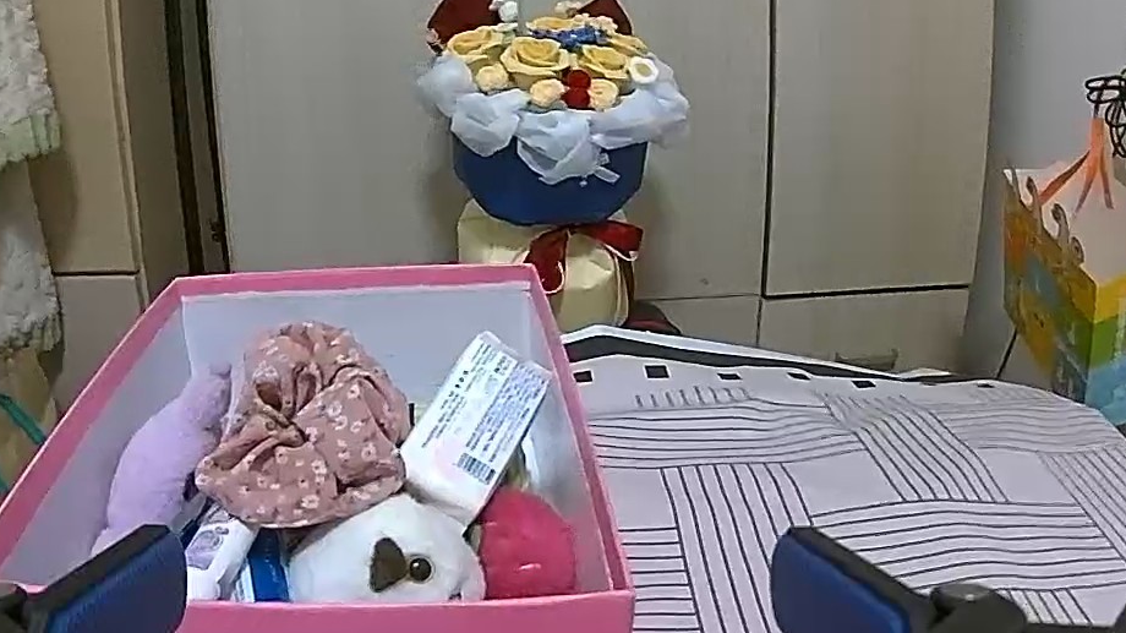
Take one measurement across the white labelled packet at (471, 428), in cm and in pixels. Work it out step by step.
True span ~ 4.3 cm
Edge pixels: (430, 401), (514, 456)
Span in pixels = sqrt((514 - 430)**2 + (456 - 401)**2) = 100 px
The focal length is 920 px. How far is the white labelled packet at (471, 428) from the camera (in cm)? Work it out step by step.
Distance = focal length * true span / span in pixels = 920 * 4.3 / 100 = 39.6 cm
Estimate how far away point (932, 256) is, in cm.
119.6
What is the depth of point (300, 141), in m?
1.114
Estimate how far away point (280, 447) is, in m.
0.354
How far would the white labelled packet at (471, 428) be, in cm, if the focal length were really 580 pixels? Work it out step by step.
Distance = focal length * true span / span in pixels = 580 * 4.3 / 100 = 24.9 cm
